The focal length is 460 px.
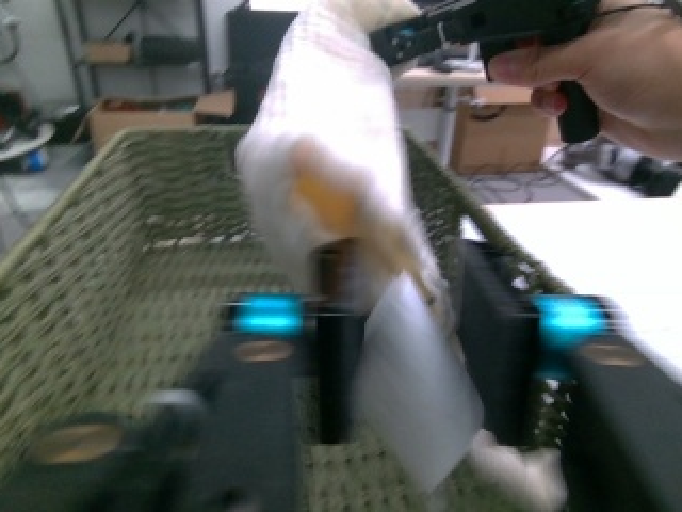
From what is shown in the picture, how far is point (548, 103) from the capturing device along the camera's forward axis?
287 millimetres

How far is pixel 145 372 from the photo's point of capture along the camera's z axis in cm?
31.7

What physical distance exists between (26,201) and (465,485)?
7.880ft

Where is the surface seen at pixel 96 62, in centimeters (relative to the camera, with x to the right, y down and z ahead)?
(-138.7, -109.9, 268.6)

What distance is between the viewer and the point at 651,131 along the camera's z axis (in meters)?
0.242

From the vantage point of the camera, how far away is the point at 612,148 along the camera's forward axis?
2.457 meters

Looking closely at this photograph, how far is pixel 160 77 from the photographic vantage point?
3026mm

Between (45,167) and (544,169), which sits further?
(544,169)

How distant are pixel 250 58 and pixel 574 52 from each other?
2909 mm

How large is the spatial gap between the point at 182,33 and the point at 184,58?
231 millimetres

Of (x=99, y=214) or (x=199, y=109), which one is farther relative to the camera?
(x=199, y=109)

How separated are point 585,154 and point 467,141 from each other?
28.40 inches

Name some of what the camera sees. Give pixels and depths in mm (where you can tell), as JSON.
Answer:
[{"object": "basket", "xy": [71, 297], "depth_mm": 277}, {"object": "towel", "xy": [337, 137]}]

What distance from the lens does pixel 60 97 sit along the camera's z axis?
291.7 centimetres

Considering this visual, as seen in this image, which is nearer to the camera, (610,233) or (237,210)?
(237,210)

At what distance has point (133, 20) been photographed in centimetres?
282.1

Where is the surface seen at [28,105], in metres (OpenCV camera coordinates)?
(-1.875, -0.904, 2.853)

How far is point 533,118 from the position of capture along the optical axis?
2515mm
